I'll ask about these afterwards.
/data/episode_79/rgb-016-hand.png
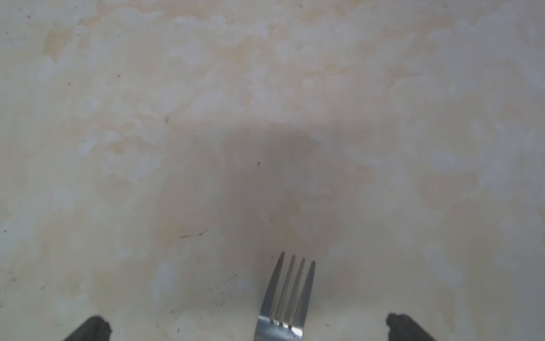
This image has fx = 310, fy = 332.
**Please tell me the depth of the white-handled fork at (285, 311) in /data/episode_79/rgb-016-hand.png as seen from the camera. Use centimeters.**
16.1 cm

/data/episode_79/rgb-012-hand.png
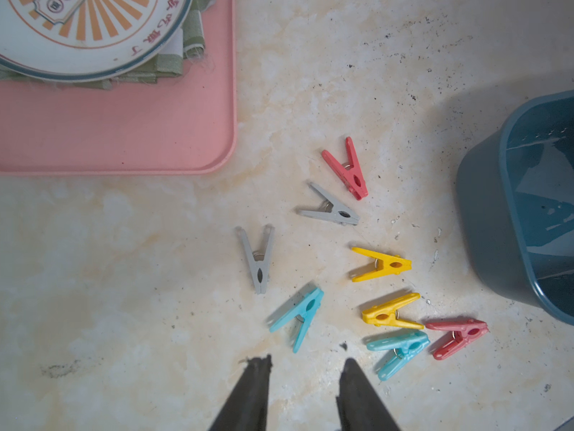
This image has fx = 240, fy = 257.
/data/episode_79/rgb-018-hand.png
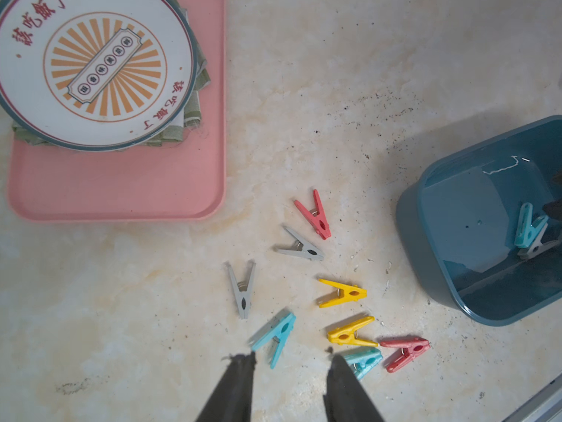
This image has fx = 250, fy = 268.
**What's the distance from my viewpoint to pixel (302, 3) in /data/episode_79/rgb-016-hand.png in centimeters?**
19.6 cm

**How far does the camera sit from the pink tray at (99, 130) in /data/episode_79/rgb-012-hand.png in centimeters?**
22.6 cm

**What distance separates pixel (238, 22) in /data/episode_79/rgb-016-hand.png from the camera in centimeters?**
18.8 cm

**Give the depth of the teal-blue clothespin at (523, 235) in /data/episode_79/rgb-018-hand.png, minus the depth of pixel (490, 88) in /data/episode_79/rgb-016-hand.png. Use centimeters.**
10.6 cm

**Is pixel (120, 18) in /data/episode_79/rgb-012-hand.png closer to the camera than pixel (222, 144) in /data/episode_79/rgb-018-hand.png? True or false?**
true

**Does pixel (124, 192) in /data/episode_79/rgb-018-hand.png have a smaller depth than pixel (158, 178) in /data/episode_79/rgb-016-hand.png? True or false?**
false

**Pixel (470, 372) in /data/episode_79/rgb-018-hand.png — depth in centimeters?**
28.7 cm

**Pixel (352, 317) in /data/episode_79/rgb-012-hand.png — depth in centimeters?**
21.6 cm

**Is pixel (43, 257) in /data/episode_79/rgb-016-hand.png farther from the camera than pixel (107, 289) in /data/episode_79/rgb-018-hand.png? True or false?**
false

